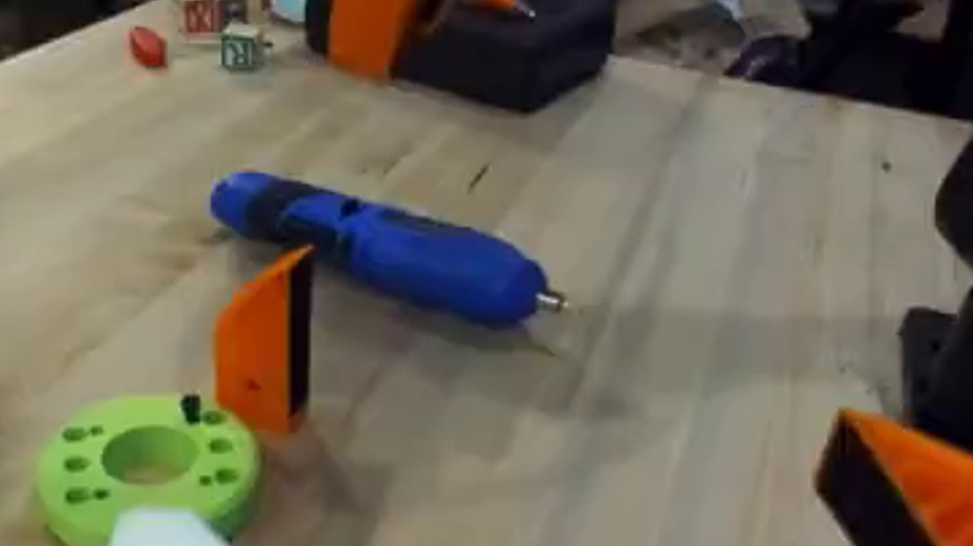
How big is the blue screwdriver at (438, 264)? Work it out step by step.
True size ≈ 21.5 cm
Opposite edges: (212, 195), (566, 304)
Size in pixels = √((566 - 212)² + (304 - 195)²) = 370 px
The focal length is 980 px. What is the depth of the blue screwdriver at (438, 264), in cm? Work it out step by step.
Distance = focal length × true size / size in pixels = 980 × 21.5 / 370 = 56.9 cm
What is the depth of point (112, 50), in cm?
86.1
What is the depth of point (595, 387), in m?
0.493
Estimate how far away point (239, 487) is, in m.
0.387
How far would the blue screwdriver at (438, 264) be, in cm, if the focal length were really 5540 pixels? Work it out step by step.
Distance = focal length × true size / size in pixels = 5540 × 21.5 / 370 = 321.9 cm
